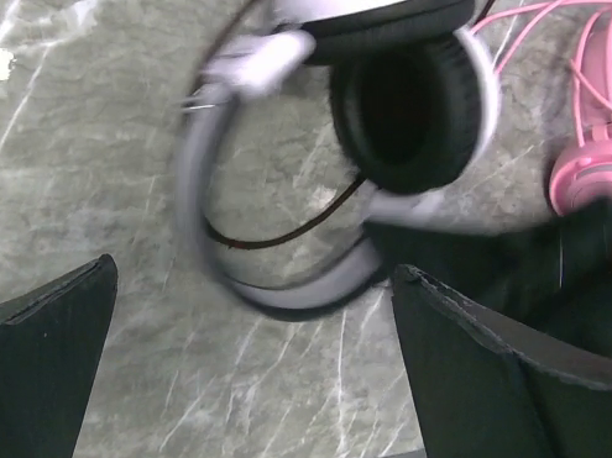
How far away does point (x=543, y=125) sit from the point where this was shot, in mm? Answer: Estimated at 434 millimetres.
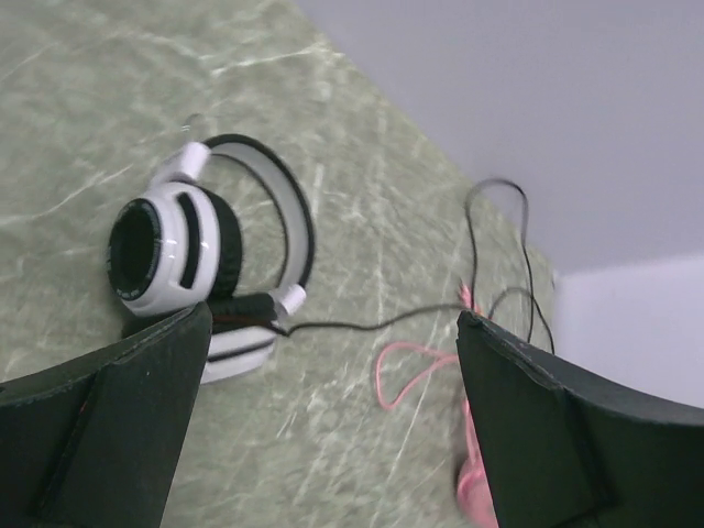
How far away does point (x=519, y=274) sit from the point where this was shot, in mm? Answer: Estimated at 805 millimetres.
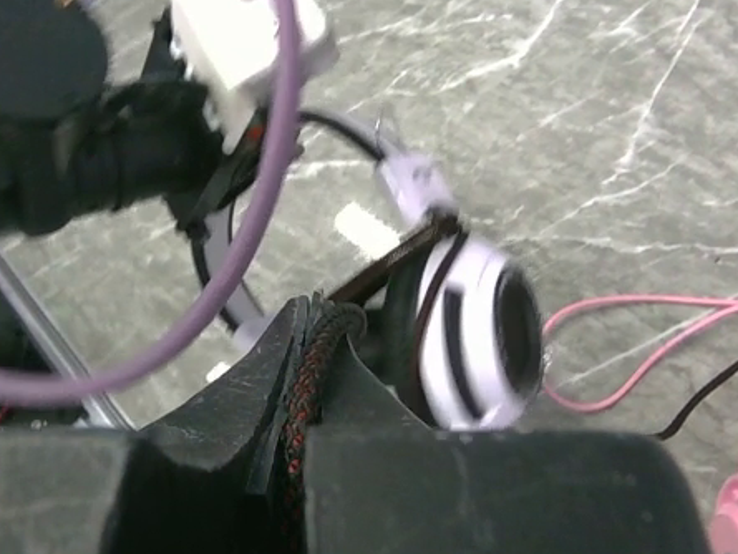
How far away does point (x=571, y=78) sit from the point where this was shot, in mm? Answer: Estimated at 525 millimetres.
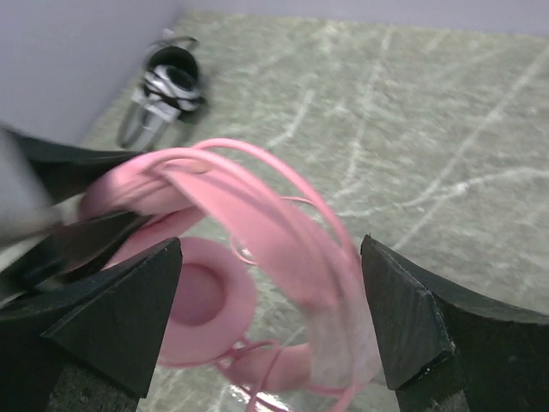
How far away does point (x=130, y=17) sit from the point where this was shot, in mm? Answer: Estimated at 756 millimetres.
